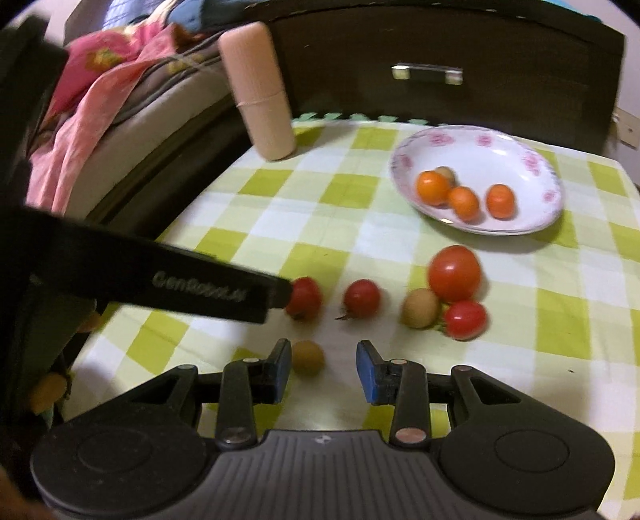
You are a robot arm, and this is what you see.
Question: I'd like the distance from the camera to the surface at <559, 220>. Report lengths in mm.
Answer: About 236 millimetres

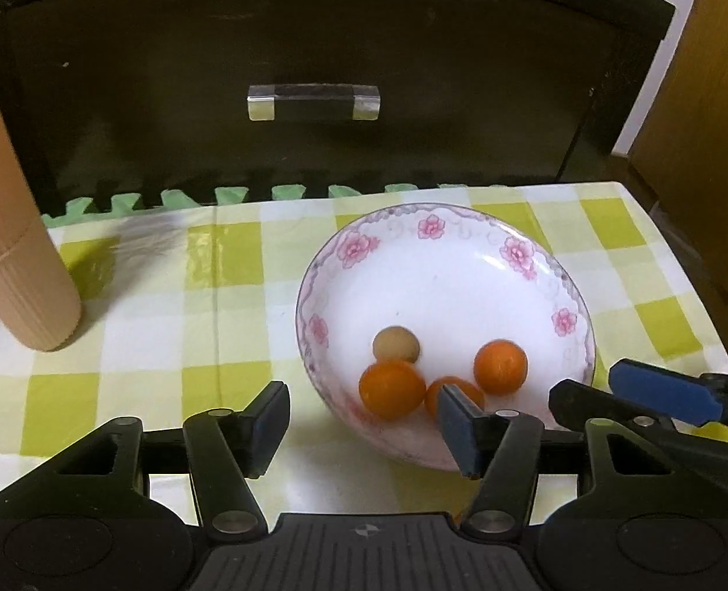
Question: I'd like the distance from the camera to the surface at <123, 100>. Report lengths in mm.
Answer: About 259 millimetres

